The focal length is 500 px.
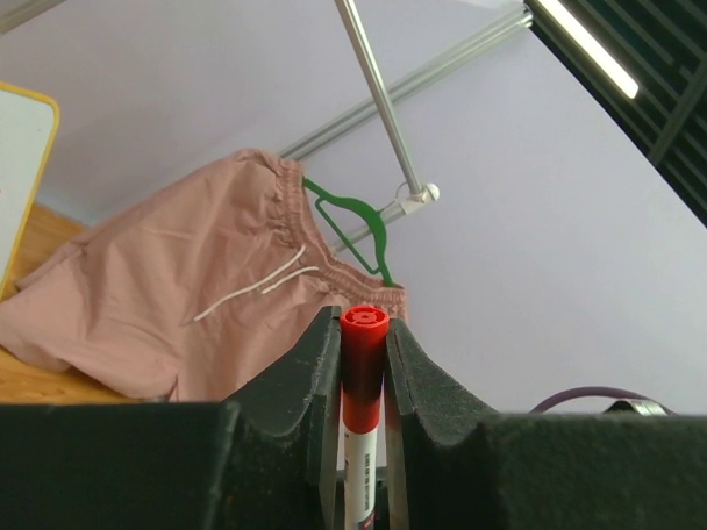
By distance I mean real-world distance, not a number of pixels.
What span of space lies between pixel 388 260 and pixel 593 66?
3.099 m

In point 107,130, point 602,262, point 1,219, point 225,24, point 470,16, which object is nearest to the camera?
point 1,219

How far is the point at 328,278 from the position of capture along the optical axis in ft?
2.570

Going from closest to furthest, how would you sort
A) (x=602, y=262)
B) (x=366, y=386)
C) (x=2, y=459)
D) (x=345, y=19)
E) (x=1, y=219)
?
1. (x=2, y=459)
2. (x=366, y=386)
3. (x=1, y=219)
4. (x=345, y=19)
5. (x=602, y=262)

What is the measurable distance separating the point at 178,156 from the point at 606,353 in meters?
0.812

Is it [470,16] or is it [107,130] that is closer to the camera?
[107,130]

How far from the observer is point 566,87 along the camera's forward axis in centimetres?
97.9

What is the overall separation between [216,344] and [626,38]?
325.0 centimetres

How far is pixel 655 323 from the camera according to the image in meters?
0.800

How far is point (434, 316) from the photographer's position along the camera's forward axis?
89.6cm

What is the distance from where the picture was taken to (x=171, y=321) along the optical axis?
30.11 inches

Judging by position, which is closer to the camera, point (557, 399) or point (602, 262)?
point (557, 399)

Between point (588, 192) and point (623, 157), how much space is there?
9.7 centimetres

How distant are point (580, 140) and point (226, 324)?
72.8cm

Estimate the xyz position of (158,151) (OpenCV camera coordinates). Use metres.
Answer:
(-0.339, -0.197, 0.881)

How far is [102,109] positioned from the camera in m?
0.756

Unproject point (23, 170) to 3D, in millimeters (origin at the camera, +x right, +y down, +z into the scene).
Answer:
(-307, -88, 472)

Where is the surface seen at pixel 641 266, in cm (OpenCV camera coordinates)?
(49.0, 0.3, 83.7)

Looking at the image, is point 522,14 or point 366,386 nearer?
point 366,386

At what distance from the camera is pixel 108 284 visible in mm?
702

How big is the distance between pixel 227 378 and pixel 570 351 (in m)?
0.559

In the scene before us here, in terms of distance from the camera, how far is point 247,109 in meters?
0.901

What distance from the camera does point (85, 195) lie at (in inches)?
34.61
